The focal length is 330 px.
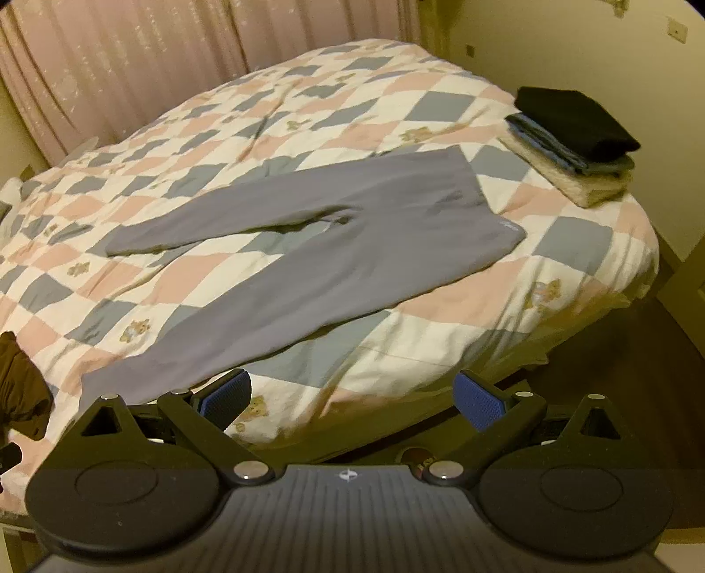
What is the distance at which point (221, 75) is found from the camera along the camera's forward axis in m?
1.56

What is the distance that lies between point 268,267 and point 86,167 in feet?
3.80

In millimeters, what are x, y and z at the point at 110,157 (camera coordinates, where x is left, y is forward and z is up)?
(1011, 1030, 607)

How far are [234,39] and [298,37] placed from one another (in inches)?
15.46

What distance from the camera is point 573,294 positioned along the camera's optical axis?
46.2cm

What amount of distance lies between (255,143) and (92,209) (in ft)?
1.99

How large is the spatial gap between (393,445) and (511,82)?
2145 millimetres

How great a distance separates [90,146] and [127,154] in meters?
0.78

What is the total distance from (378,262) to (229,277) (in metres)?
0.26

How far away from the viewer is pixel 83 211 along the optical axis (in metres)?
0.82

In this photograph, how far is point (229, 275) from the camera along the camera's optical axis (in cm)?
56.7

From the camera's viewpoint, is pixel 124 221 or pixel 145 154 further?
pixel 145 154

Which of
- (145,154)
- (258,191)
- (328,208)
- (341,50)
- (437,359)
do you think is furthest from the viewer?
(341,50)

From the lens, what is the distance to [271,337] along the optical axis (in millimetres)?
480

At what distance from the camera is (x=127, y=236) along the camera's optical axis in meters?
0.72

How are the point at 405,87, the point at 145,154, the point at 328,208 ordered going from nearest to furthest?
the point at 328,208 → the point at 405,87 → the point at 145,154

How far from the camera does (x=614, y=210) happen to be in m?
0.53

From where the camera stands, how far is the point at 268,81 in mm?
1091

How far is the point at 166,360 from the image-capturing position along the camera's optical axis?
0.50 meters

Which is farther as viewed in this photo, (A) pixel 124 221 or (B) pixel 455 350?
(A) pixel 124 221

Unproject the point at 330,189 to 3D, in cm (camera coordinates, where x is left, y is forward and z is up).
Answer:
(4.0, 64.4, 22.5)

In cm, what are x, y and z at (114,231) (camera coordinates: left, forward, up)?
(66.1, 74.5, 19.6)

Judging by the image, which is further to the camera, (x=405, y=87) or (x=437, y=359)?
(x=405, y=87)
